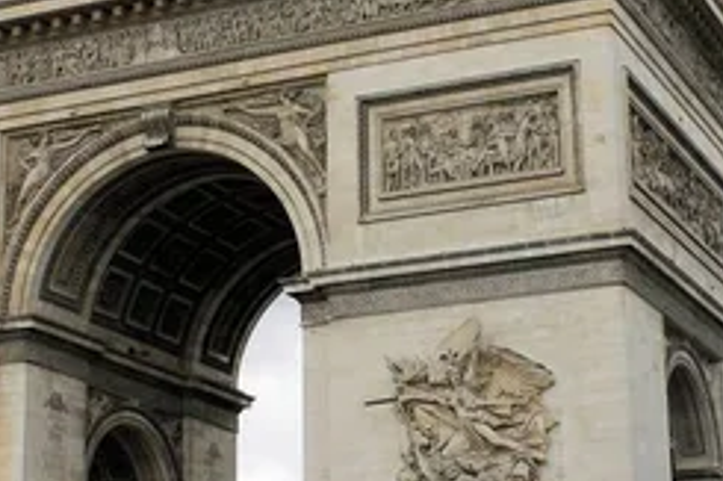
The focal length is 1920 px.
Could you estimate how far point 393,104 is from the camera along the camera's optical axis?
3090cm

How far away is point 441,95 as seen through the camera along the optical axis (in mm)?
30513

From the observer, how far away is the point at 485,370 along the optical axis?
29.0 metres

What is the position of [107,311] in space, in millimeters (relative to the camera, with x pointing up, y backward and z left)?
(-1302, -35710, 4659)

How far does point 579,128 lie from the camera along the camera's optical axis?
2925 centimetres

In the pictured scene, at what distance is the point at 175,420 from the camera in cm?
3776

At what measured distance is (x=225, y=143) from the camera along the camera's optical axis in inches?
1272

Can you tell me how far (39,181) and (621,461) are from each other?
11977 mm

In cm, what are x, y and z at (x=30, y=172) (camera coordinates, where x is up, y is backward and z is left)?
(119, -3398, 576)

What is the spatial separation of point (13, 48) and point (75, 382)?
601 cm

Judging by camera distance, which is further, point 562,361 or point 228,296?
point 228,296

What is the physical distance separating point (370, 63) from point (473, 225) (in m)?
3.42

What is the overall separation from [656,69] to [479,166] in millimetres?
3950

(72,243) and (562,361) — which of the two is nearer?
(562,361)

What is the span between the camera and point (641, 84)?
30.7 m

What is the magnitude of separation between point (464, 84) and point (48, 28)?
8128 mm

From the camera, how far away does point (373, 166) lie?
30815 mm

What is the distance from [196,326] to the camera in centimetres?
3858

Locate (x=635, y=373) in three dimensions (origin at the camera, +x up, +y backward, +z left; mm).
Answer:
(-1966, -28277, -4059)

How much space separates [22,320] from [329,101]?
21.5 feet
